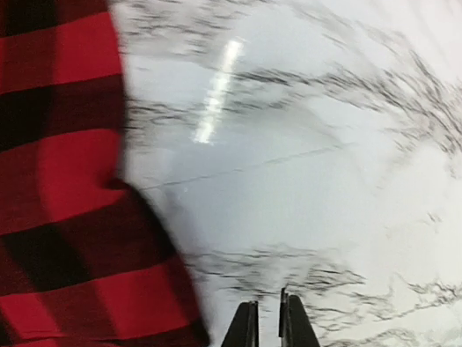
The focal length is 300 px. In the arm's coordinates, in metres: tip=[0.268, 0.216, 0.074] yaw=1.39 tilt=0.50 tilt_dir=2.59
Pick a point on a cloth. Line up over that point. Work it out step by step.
Cloth: at (88, 291)
Spot straight below the gripper: (236, 257)
Gap right in the picture ≈ -0.078 m
Gap up in the picture ≈ -0.011 m
Picture right, in the arm's axes = (cos(yaw), sin(yaw)) = (cos(1.39), sin(1.39)) = (0.180, 0.984)
Picture up, in the arm's axes = (-sin(yaw), cos(yaw)) = (-0.984, 0.180)
Move = gap right × picture right + gap up × picture up = -0.078 × (0.180, 0.984) + (-0.011) × (-0.984, 0.180) = (-0.003, -0.079) m
Target = tip + move = (0.268, 0.216) + (-0.003, -0.079) = (0.265, 0.137) m
Distance to move = √((-0.003)² + (-0.079)²) = 0.079 m
Already lined up (within 0.02 m)? 0.079 ≥ 0.02, so no
